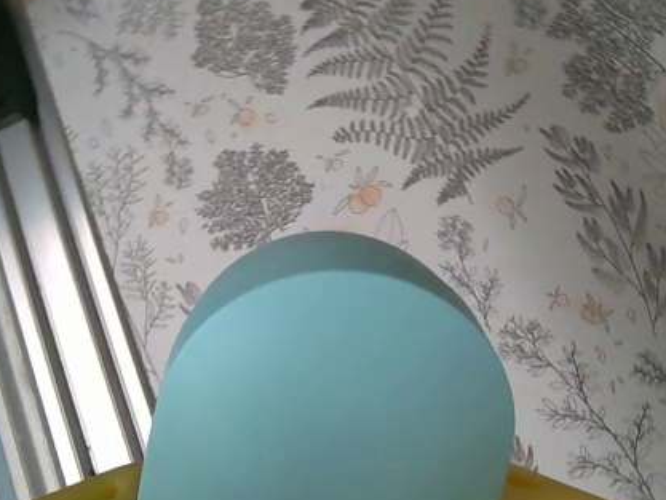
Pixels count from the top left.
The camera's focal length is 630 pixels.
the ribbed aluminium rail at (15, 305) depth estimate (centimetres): 34.1
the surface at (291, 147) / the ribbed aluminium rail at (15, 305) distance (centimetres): 18.0
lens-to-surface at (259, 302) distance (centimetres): 6.3
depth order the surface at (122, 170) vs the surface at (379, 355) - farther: surface at (122, 170)
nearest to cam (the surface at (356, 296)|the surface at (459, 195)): surface at (356, 296)
